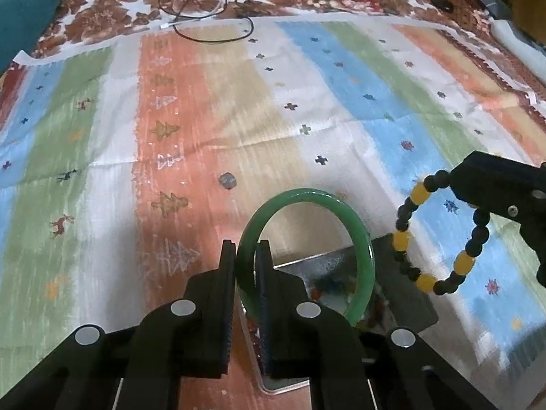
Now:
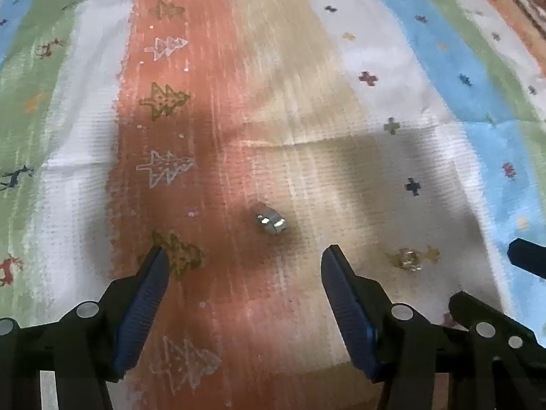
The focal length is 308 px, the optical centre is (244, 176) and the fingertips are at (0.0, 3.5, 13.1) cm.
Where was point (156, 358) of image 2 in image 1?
[160, 250]
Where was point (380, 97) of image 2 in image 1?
[298, 115]
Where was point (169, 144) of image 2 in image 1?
[169, 150]
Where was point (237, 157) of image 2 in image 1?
[209, 154]
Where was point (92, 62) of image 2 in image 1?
[116, 111]
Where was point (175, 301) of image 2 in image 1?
[173, 223]
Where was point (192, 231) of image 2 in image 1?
[183, 191]
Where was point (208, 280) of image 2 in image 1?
[192, 212]
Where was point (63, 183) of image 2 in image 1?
[103, 173]
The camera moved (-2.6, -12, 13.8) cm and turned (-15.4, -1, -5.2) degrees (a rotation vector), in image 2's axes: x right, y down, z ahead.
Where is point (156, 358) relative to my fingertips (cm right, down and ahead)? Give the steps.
Match in image 1: (160, 250)
Lens distortion: too large to triangulate
Depth by eye: about 15.9 cm
Right of the camera: about -5.4 cm
Down from the camera: about 11.1 cm
Offset = (right, down, depth) - fingertips = (-5.4, 11.1, 15.9) - (0.0, 3.5, 13.1) = (-5.4, 7.6, 2.8) cm
Between the fingers? no
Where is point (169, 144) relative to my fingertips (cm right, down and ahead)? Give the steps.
Match in image 1: (169, 150)
Lens distortion: small
Corrected for the turn = (169, 150) rotated by (15.4, 1, 5.2) degrees = (177, 56)
Parallax in y = 56 - 144 = -88 px
Pixels from centre = 56 - 176 = -120 px
Depth = (focal length * move down - pixels from centre * move ahead) / parallax = (308 * (-12) - (-120) * 13.8) / (-88) = (-3696 - (-1656)) / (-88) = -2040 / (-88) = 23.2 cm
Right of the camera: about -5.8 cm
Down from the camera: about -2.5 cm
Offset = (right, down, depth) - fingertips = (-5.8, -2.5, 23.2) - (0.0, 3.5, 13.1) = (-5.8, -6.0, 10.1) cm
Between the fingers? no
